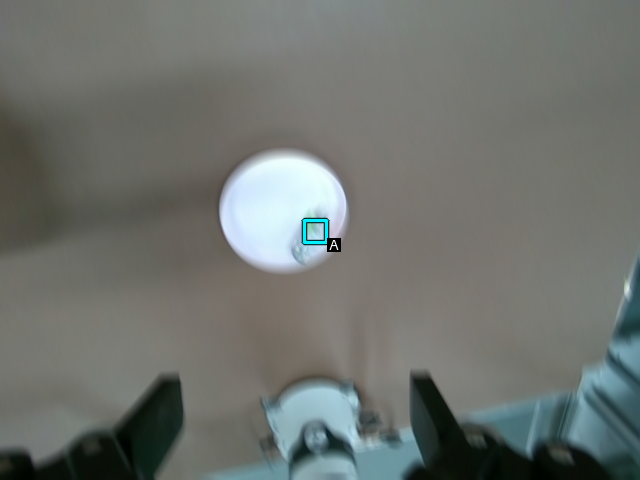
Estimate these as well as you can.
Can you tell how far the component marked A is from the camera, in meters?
0.571 m
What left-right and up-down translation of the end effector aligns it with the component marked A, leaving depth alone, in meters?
right by 0.005 m, up by 0.027 m
